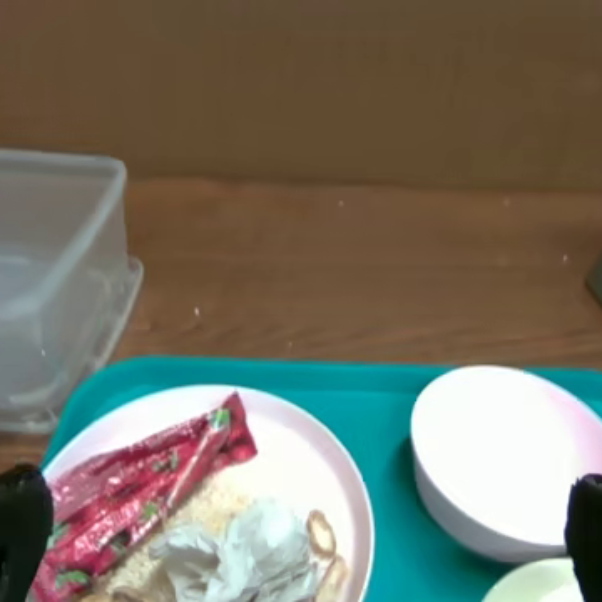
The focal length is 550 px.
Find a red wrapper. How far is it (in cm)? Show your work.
Position in the image: (117, 494)
Endpoints: (103, 456), (157, 524)
Size in the image = √((157 − 103)² + (524 − 456)²) = 87 px
Real size ≈ 4.6 cm
Distance from the camera = focal length × real size / size in the image = 550 × 4.6 / 87 = 29.1 cm
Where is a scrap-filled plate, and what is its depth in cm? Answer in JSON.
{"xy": [303, 474], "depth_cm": 32.7}
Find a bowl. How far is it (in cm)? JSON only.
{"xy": [507, 437], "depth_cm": 35.0}
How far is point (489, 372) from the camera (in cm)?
34.9
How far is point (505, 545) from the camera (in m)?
0.270
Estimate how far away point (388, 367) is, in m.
0.392
